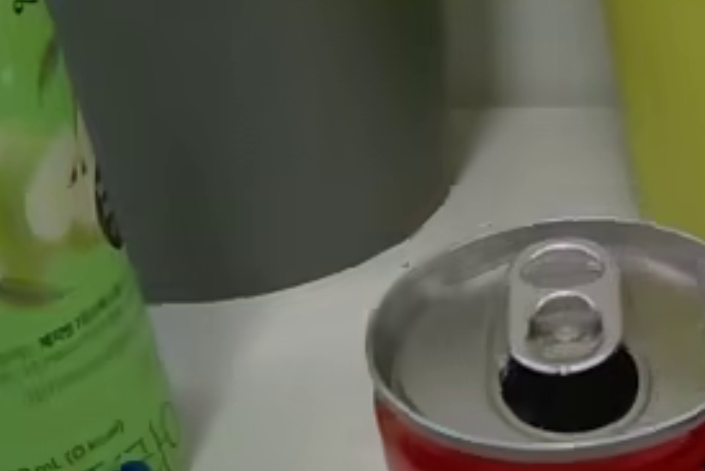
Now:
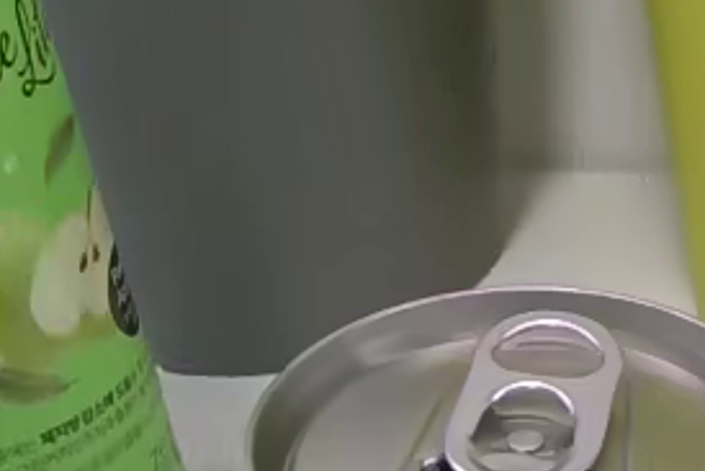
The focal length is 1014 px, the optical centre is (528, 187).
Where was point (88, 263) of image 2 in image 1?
[77, 177]
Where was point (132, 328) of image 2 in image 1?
[117, 241]
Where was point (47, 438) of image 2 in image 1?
[45, 342]
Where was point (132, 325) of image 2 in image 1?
[117, 238]
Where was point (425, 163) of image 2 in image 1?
[382, 92]
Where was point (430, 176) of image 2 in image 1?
[387, 105]
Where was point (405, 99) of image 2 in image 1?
[362, 29]
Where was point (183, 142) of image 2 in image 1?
[149, 73]
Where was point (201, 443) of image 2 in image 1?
[176, 363]
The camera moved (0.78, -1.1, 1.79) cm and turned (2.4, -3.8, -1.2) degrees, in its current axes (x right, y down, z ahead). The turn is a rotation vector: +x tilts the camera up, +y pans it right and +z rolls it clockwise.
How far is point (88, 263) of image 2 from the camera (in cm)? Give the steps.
Match in image 1: (77, 177)
Lens distortion: small
Without the rotation = (77, 177) rotated by (-2.4, 3.8, 1.2) degrees = (155, 211)
Parallax in x = 155 - 88 = 67 px
Pixels from centre = 155 - 528 = -373 px
Depth = (focal length · move right - pixels from centre · move ahead) / parallax = (1014 · 0.78 - (-373) · 1.79) / 67 = (790.92 - (-667.67)) / 67 = 1458.59 / 67 = 21.8 cm
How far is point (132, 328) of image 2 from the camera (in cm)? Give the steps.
Match in image 1: (117, 241)
Lens distortion: small
Without the rotation = (117, 241) rotated by (-2.4, 3.8, 1.2) degrees = (191, 274)
Parallax in x = 191 - 132 = 59 px
Pixels from centre = 191 - 528 = -337 px
Depth = (focal length · move right - pixels from centre · move ahead) / parallax = (1014 · 0.78 - (-337) · 1.79) / 59 = (790.92 - (-603.23)) / 59 = 1394.15 / 59 = 23.6 cm
